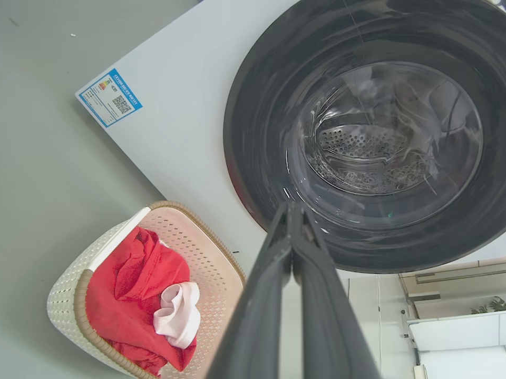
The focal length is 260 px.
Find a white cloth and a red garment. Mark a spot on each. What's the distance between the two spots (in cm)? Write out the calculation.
White cloth: at (177, 315), depth ≈ 44.3 cm
Red garment: at (143, 267), depth ≈ 42.9 cm
Difference in the image plane ≈ 10.2 cm
Depth difference = 44.3 − 42.9 = 1.4 cm
Straight-line distance = √(difference in the image plane² + depth difference²) = √(10.2² + 1.4²) = 10.3 cm
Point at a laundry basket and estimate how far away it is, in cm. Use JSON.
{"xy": [166, 217], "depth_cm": 43.8}
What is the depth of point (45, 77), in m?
0.42
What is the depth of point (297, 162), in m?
0.45
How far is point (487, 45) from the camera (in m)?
0.27
